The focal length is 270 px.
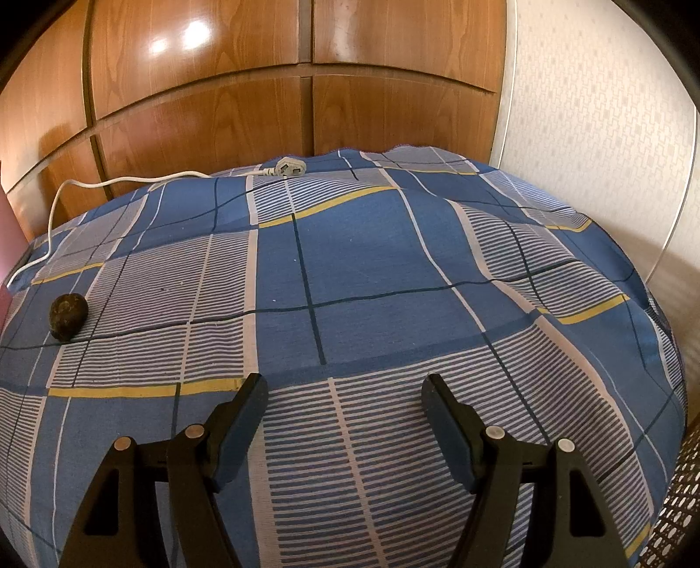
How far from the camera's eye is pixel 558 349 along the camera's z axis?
0.379ft

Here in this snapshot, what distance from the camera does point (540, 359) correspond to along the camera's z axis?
0.121 meters

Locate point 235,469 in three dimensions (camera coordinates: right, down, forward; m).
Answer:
(-0.034, 0.052, 0.068)

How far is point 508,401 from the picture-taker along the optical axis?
0.111 metres

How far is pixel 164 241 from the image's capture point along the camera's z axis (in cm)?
21.2

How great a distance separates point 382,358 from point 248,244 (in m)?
0.142

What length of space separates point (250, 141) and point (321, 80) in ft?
0.498

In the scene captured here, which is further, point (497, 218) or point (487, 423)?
point (497, 218)

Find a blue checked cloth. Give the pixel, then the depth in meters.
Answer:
(372,262), 0.188 meters

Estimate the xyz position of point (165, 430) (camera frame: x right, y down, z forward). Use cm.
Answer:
(-8.4, 5.9, 9.5)

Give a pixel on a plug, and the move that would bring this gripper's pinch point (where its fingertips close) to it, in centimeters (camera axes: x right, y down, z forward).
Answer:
(290, 166), offset (-6.6, -20.3, 15.8)

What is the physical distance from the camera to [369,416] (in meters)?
0.109

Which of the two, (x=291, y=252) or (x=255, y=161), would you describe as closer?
(x=291, y=252)

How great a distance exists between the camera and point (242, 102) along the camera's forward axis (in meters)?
0.303

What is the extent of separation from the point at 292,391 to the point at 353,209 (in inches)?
6.11

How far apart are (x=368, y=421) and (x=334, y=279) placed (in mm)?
96

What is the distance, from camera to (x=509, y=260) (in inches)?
7.14

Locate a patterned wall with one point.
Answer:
(603, 109)

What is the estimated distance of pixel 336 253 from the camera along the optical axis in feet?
0.638

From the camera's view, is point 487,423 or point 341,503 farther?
point 487,423
